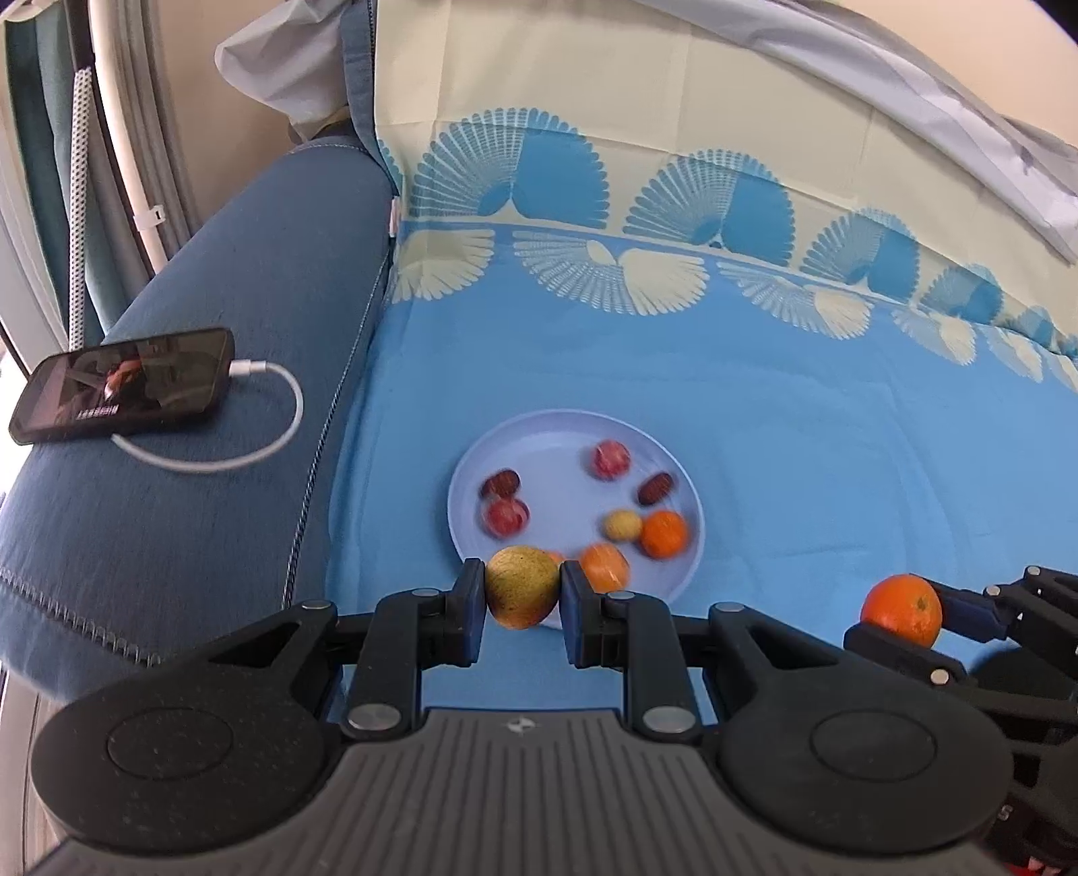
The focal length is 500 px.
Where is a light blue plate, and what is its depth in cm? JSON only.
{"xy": [540, 439], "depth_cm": 43.5}
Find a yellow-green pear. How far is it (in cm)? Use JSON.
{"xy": [523, 585], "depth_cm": 13.3}
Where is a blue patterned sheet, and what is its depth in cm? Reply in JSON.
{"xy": [775, 418], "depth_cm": 49.1}
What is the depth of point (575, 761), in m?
0.053
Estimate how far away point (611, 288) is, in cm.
61.6
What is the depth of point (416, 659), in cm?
7.7
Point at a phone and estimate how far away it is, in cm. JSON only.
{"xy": [122, 385], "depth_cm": 22.5}
